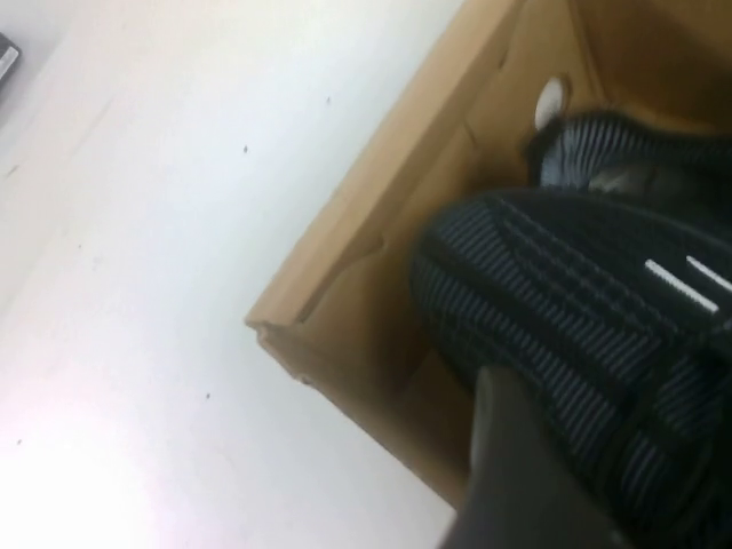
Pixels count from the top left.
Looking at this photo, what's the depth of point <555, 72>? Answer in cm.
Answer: 33.2
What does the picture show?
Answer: An open cardboard box on a white surface holds dark, ribbed items that look like shoes, with a blurry dark gripper part at the bottom edge.
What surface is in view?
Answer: A white, speckled surface
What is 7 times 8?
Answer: 7 times 8 is 56.
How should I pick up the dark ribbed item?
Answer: Grip its sides gently but firmly and lift it straight up so it clears the cardboard walls.
